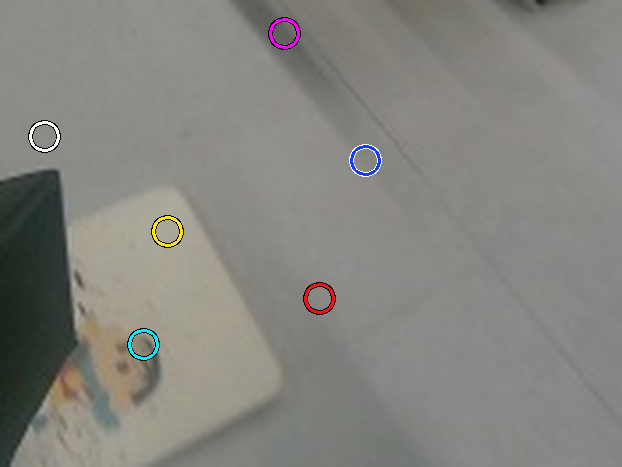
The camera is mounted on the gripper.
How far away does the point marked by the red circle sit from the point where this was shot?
about 7.0 inches
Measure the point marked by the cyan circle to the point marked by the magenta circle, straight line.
about 3.9 inches
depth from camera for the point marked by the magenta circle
about 8.5 inches
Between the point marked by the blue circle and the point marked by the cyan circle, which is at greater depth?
the point marked by the blue circle
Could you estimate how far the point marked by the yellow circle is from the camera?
about 7.1 inches
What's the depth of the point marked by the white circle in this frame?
about 7.6 inches
